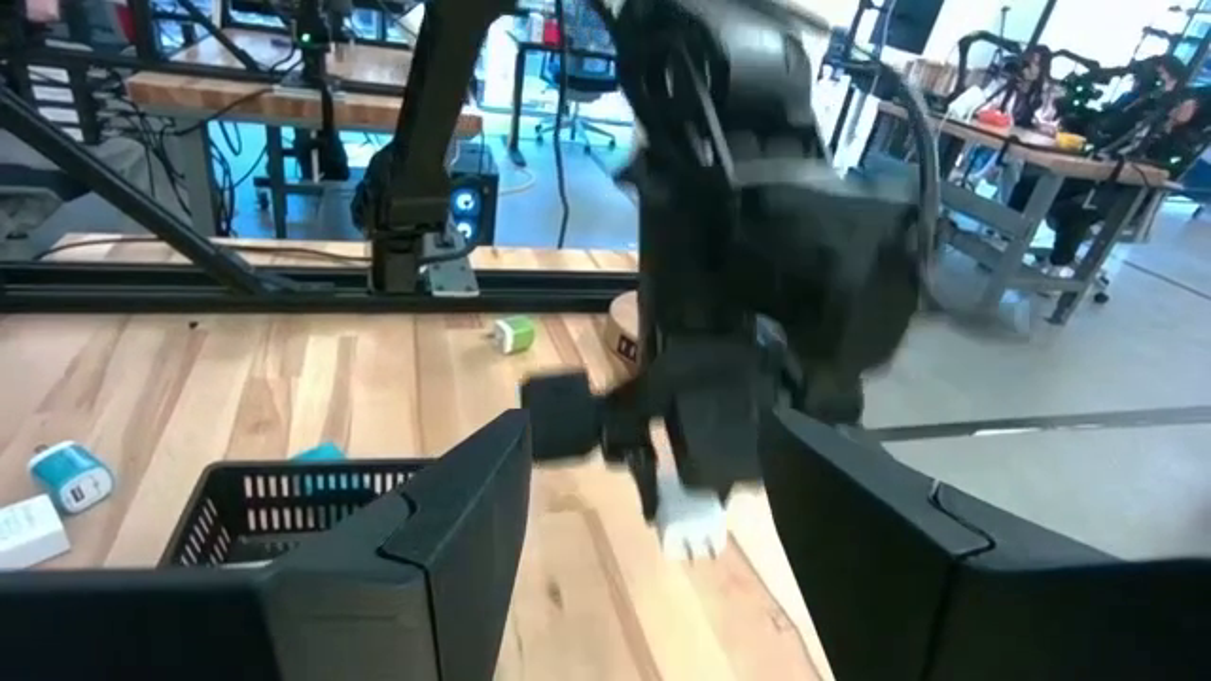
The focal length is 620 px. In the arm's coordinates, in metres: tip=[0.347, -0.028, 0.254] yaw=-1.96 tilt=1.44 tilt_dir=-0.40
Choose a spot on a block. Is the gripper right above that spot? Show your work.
Block: pixel (691, 524)
Going straight down, the gripper lands: below the picture
Offset right in the picture ~ 0.059 m
Offset up in the picture ~ 0.171 m
Picture right, in the arm's axes = (cos(yaw), sin(yaw)) = (cos(-1.96), sin(-1.96)) = (-0.379, -0.925)
Picture up, in the arm's axes = (-sin(yaw), cos(yaw)) = (0.925, -0.379)
Move = offset right * picture right + offset up * picture up = 0.059 * (-0.379, -0.925) + 0.171 * (0.925, -0.379) = (0.136, -0.119) m
Goal = tip + move = (0.347, -0.028) + (0.136, -0.119) = (0.483, -0.147) m
Length of the move = sqrt(0.136**2 + (-0.119)**2) = 0.181 m
Lined up (within 0.02 m)? 0.181 >= 0.02, so no
